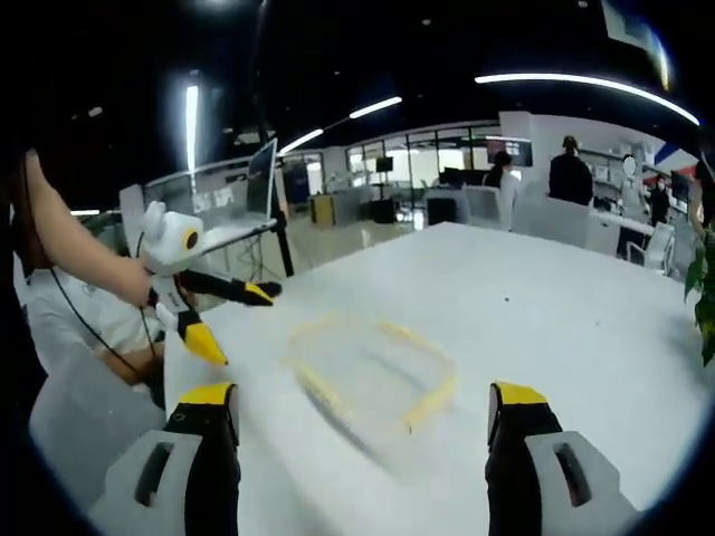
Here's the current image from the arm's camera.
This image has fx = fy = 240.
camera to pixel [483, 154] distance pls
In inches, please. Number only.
157.2
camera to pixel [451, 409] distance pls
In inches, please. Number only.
8.6
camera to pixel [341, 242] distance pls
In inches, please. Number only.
134.9
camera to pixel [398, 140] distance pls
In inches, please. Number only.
183.9
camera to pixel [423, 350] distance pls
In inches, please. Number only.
12.6
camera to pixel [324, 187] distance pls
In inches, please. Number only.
189.8
